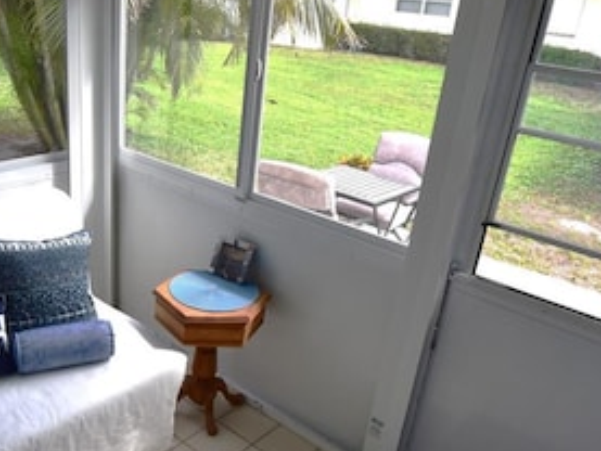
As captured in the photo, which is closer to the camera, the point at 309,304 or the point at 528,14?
the point at 528,14

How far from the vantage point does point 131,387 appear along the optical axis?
7.29ft

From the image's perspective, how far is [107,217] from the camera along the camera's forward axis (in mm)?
3233

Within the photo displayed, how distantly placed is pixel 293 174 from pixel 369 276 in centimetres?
55

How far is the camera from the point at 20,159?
2865mm

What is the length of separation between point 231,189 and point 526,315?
133cm

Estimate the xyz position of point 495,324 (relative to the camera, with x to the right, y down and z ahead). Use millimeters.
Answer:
(661, 351, 2250)

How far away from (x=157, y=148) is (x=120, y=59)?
47 cm

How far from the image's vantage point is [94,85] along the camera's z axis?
9.85 feet

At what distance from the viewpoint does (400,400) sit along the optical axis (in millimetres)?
2461

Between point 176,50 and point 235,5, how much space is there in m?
0.40

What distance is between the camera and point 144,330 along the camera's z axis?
2646 millimetres

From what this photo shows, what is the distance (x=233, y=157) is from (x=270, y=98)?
33 centimetres

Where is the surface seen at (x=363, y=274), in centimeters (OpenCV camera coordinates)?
(23, 20, 248)

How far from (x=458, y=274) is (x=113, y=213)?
191 cm

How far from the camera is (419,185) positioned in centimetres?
232

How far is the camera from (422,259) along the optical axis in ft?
7.52

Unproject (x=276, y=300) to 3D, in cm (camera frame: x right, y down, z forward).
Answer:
(-13, 34, 276)

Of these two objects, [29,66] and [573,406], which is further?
[29,66]

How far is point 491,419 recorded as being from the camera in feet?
7.67

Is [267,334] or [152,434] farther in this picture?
[267,334]
